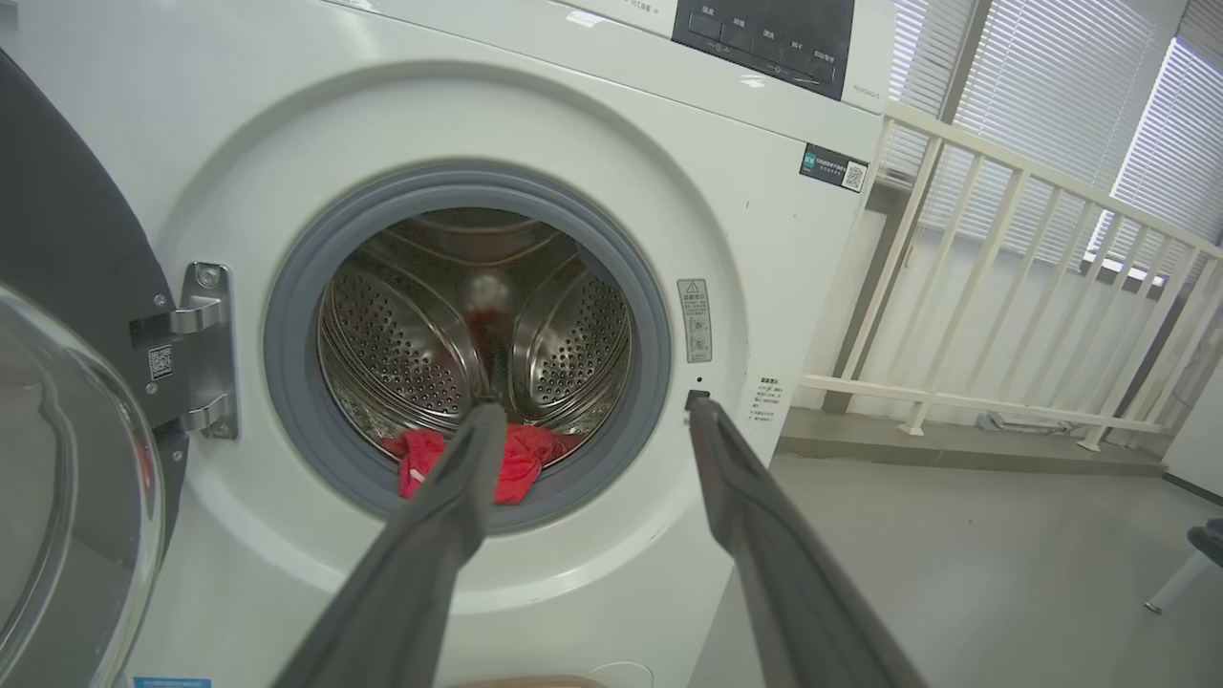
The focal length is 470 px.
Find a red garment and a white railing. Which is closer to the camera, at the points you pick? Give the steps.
Red garment: pixel (532, 445), depth ≈ 50.7 cm
White railing: pixel (1008, 399), depth ≈ 192.4 cm
Comparison: 50.7 < 192.4
Closer to the camera: red garment
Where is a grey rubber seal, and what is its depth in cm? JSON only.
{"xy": [414, 192], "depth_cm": 33.4}
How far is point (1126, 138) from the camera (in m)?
1.703
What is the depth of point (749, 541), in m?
0.073
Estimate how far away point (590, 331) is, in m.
0.771
